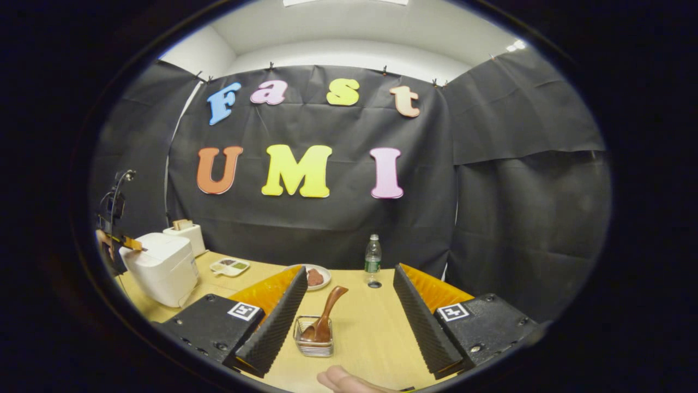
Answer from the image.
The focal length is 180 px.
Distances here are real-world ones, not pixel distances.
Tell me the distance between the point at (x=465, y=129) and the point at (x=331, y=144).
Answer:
822mm
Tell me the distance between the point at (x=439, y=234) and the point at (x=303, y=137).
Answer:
1006mm
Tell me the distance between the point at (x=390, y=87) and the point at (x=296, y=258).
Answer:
1382mm
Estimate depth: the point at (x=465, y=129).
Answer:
821mm
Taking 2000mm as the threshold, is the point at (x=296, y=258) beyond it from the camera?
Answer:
No
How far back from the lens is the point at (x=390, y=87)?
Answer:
980mm
